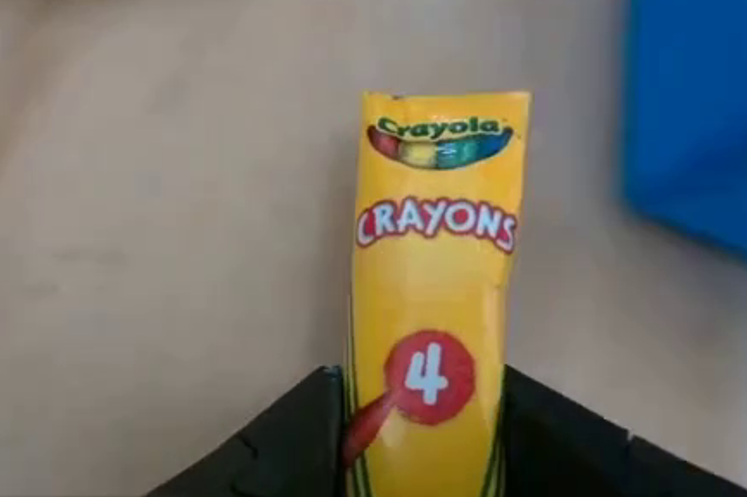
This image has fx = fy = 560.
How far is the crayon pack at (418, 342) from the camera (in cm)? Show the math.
Physical size ≈ 2.6 cm
Edges: (348, 341), (505, 345)
Size in pixels = √((505 - 348)² + (345 - 341)²) = 157 px
Depth = focal length · physical size / size in pixels = 560 · 2.6 / 157 = 9.3 cm
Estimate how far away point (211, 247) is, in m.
0.12
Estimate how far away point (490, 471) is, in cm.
8.7
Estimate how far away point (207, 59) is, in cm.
13.1
